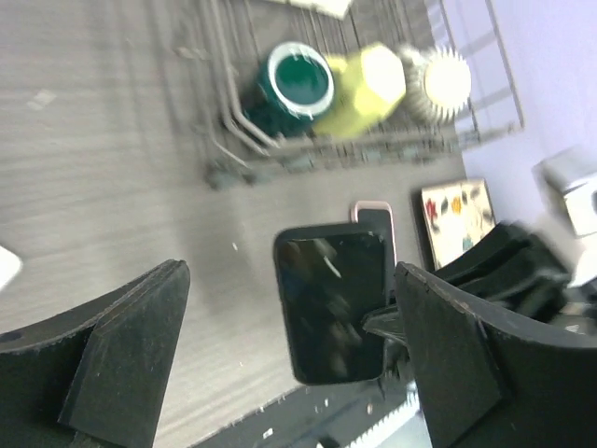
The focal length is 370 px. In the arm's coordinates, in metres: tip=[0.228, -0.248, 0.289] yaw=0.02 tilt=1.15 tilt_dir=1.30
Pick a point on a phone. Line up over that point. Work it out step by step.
Phone: at (330, 266)
Spot straight below the gripper: (145, 285)
Gap right in the picture ≈ 0.071 m
Gap up in the picture ≈ 0.010 m
Picture right, in the arm's axes = (cos(yaw), sin(yaw)) = (cos(0.02), sin(0.02)) = (1.000, 0.020)
Picture up, in the arm's axes = (-sin(yaw), cos(yaw)) = (-0.020, 1.000)
Move = gap right * picture right + gap up * picture up = 0.071 * (1.000, 0.020) + 0.010 * (-0.020, 1.000) = (0.071, 0.011) m
Target = tip + move = (0.228, -0.248) + (0.071, 0.011) = (0.299, -0.237) m
Distance to move = sqrt(0.071^2 + 0.011^2) = 0.072 m
Lined up before the move (within 0.02 m)? 0.072 >= 0.02, so no
